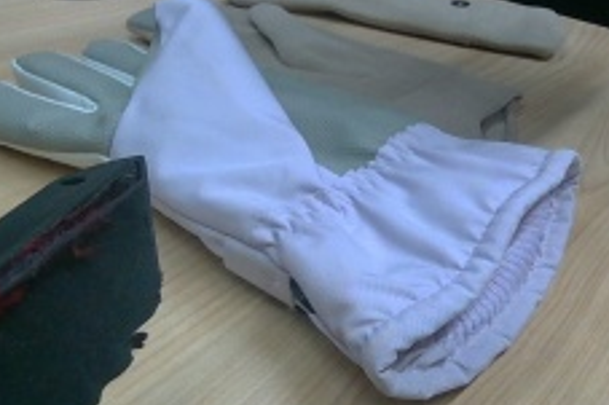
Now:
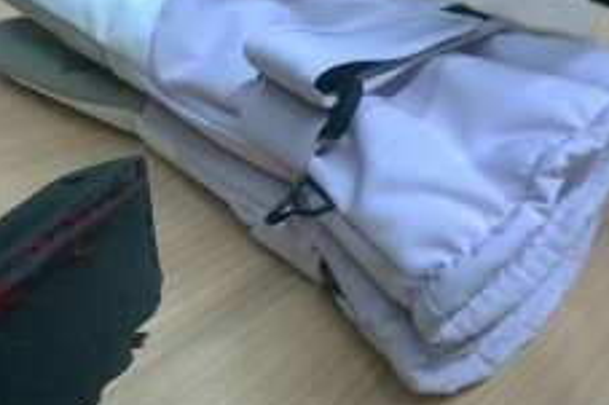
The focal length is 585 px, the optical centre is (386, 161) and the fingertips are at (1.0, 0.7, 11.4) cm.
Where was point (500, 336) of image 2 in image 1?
[475, 345]
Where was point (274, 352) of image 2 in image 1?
[261, 372]
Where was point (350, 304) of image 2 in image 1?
[326, 323]
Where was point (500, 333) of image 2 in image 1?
[474, 342]
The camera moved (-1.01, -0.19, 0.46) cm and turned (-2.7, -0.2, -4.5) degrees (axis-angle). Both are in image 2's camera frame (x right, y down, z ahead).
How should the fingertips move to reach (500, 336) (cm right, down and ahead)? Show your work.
In image 1: (475, 345)
Lens distortion: small
Corrected for the turn = (475, 345) rotated by (2.7, 0.2, 4.5) degrees = (462, 322)
Shift in x = 462 - 500 = -38 px
Pixels from centre = 462 - 386 = 76 px
Depth = (focal length * move right - pixels from centre * move ahead) / shift = (585 * (-1.01) - 76 * 0.46) / (-38) = (-590.85 - 34.96) / (-38) = -625.81 / (-38) = 16.5 cm
Right of the camera = (x - centre x) * depth / focal length = (500 - 386) * 16.5 / 585 = 3.2 cm
Down from the camera = (y - centre y) * depth / focal length = (336 - 161) * 16.5 / 585 = 4.9 cm
From the fingertips = (right, down, depth) - fingertips = (3.2, 4.9, 16.5) - (1.0, 0.7, 11.4) = (2.2, 4.2, 5.1) cm
Between the fingers? no
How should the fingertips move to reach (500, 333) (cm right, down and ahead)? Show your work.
In image 1: (474, 342)
Lens distortion: small
Corrected for the turn = (474, 342) rotated by (2.7, 0.2, 4.5) degrees = (462, 319)
Shift in x = 462 - 500 = -38 px
Pixels from centre = 462 - 386 = 76 px
Depth = (focal length * move right - pixels from centre * move ahead) / shift = (585 * (-1.01) - 76 * 0.46) / (-38) = (-590.85 - 34.96) / (-38) = -625.81 / (-38) = 16.5 cm
Right of the camera = (x - centre x) * depth / focal length = (500 - 386) * 16.5 / 585 = 3.2 cm
Down from the camera = (y - centre y) * depth / focal length = (333 - 161) * 16.5 / 585 = 4.9 cm
From the fingertips = (right, down, depth) - fingertips = (3.2, 4.9, 16.5) - (1.0, 0.7, 11.4) = (2.2, 4.2, 5.1) cm
Between the fingers? no
